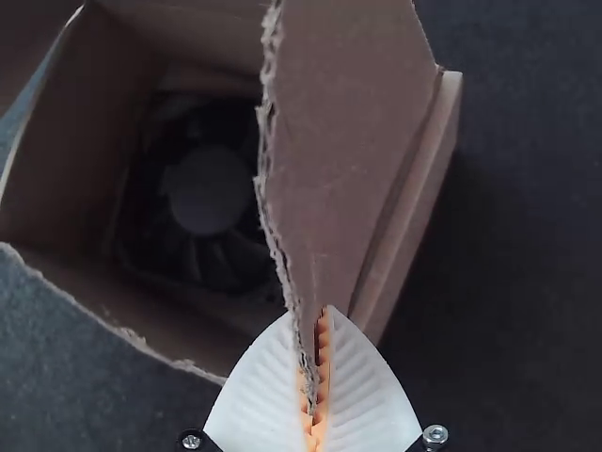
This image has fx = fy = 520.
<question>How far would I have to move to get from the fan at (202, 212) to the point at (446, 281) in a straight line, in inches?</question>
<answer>About 4.9 inches, straight-line.</answer>
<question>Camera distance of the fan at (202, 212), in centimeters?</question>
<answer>Approximately 26.0 centimeters.</answer>
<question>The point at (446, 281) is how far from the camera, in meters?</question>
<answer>Its depth is about 0.234 meters.</answer>
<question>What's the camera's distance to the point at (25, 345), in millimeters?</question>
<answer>Somewhere near 289 millimeters.</answer>
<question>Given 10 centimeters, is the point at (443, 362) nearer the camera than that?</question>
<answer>No.</answer>
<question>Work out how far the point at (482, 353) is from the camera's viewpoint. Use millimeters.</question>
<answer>Close to 225 millimeters.</answer>
